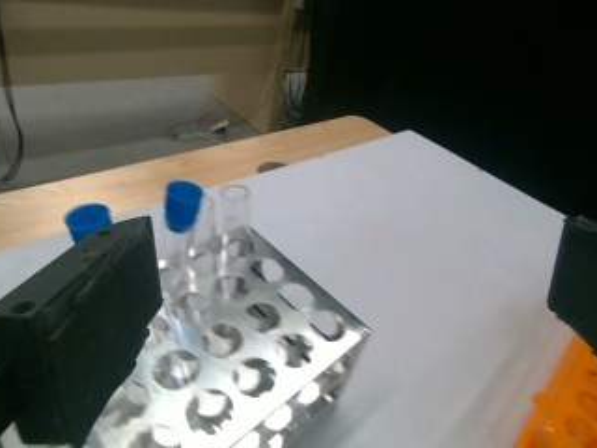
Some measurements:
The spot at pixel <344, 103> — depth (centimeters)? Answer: around 152.9 cm
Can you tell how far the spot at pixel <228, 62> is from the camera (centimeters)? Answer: around 170.8 cm
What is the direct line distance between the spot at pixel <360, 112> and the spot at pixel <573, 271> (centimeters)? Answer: around 151.3 cm
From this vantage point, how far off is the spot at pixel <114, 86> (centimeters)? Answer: around 221.4 cm
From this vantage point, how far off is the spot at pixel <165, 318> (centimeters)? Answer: around 18.8 cm
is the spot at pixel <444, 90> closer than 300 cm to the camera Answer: yes
